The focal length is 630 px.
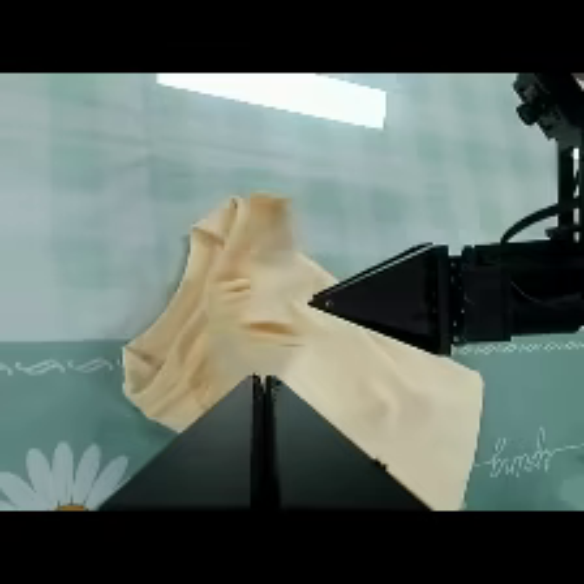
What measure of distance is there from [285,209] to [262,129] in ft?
0.27

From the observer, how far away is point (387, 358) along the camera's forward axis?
56.9 centimetres

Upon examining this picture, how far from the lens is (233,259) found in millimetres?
517

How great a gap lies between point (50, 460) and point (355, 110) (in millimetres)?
441

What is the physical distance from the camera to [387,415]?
553 mm

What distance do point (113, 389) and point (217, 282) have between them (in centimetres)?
12.0

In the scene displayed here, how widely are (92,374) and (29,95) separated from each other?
216 millimetres

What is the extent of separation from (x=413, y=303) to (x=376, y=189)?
29.6cm

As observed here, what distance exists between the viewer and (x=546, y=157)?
787 mm

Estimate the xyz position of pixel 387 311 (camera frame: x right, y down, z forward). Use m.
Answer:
(0.066, 0.005, 0.359)

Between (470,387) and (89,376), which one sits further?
(470,387)

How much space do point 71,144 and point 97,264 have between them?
0.317 feet

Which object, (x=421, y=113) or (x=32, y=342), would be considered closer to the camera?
(x=32, y=342)

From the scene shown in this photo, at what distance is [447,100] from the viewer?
71.5 centimetres

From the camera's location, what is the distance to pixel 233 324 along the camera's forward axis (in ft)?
1.64

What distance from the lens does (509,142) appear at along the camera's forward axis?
0.76 meters

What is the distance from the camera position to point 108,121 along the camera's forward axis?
49.8 centimetres

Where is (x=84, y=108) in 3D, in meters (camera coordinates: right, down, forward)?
(-0.147, -0.152, 0.490)

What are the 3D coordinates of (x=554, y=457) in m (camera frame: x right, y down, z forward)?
(0.297, 0.164, 0.660)

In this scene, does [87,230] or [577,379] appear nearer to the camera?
[87,230]

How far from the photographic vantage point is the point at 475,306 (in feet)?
1.14
